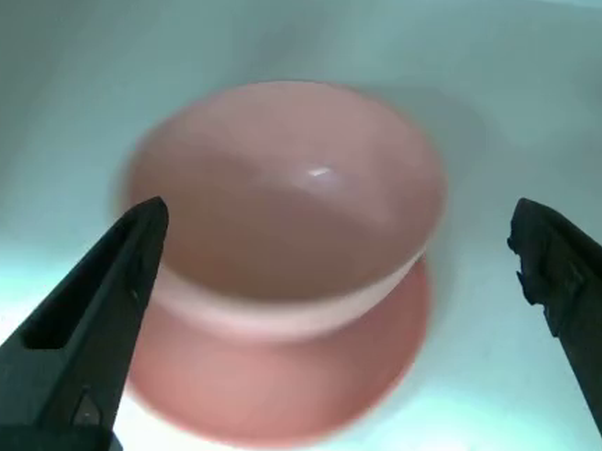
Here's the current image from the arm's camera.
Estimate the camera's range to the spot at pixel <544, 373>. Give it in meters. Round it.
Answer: 0.21 m
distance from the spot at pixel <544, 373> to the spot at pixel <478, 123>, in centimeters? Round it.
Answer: 17 cm
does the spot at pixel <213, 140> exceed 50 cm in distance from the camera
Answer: No
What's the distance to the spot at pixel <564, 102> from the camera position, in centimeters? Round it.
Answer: 31 cm
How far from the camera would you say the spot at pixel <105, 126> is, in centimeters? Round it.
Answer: 34 cm
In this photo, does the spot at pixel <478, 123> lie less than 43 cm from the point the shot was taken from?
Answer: Yes
